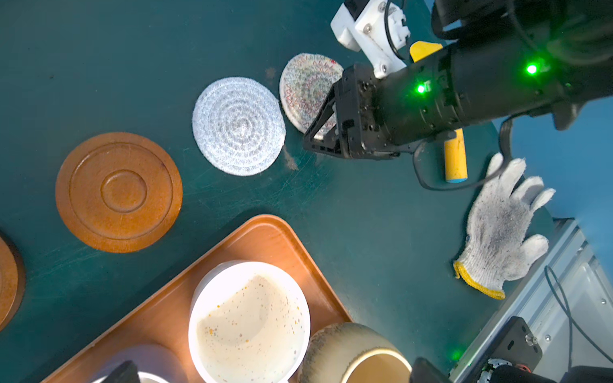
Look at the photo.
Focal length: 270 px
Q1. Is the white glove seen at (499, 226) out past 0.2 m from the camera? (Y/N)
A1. Y.

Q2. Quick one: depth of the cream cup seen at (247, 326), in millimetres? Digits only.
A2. 262

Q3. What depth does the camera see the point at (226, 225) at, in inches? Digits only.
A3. 11.1

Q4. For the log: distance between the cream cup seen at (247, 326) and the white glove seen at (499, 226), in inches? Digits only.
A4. 15.3

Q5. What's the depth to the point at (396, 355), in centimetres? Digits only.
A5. 23.6

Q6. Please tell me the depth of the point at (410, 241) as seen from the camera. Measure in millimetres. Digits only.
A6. 375

